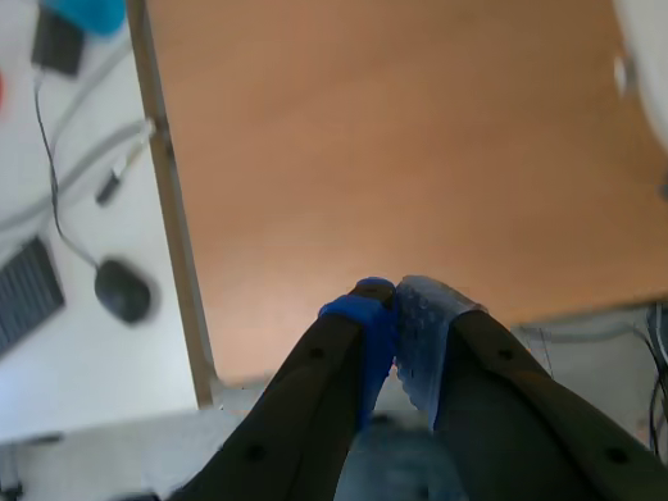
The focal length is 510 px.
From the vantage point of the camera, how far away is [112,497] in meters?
1.72

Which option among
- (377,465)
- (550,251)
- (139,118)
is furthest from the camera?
(377,465)

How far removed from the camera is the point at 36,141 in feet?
2.46

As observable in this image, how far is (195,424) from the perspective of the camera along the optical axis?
153.0 cm

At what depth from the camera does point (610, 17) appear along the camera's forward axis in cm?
39.0

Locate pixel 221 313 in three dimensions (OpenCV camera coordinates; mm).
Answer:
(-128, 72, 574)

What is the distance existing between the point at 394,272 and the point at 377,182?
87 mm

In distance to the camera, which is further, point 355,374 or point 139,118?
point 139,118

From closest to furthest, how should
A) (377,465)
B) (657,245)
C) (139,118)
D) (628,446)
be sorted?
(628,446) < (657,245) < (139,118) < (377,465)

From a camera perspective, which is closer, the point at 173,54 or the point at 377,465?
the point at 173,54

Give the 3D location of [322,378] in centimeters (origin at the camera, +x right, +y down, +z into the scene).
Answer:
(-0.2, 2.2, 8.5)

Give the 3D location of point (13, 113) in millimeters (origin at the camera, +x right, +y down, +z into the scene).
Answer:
(-484, -207, 782)

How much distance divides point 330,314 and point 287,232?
16.76 inches

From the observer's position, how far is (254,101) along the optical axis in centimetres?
56.0

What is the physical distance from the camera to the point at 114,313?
615 mm

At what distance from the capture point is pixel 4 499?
196.9 cm

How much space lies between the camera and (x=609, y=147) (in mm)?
385

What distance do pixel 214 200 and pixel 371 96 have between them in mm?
216

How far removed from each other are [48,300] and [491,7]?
2.179 ft

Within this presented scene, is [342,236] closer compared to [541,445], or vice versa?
[541,445]

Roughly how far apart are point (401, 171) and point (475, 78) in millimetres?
101

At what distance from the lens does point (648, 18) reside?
0.839ft

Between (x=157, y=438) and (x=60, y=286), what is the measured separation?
3.551 feet
